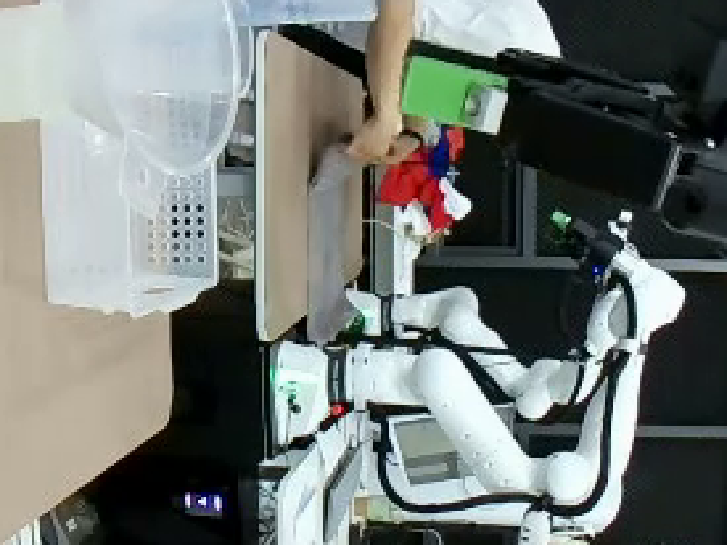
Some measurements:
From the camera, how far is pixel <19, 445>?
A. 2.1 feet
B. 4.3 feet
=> A. 2.1 feet
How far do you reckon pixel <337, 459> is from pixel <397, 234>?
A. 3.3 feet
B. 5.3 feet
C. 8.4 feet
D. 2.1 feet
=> B. 5.3 feet
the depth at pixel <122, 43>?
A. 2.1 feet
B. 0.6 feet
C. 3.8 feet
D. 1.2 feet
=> D. 1.2 feet
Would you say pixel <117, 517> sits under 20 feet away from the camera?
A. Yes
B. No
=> A. Yes
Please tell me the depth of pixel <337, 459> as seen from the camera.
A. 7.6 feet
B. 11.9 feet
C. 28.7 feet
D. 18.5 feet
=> A. 7.6 feet
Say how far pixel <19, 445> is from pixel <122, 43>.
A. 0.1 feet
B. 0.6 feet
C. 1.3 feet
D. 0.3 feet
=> C. 1.3 feet
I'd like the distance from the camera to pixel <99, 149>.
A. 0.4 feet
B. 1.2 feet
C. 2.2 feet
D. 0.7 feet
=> C. 2.2 feet
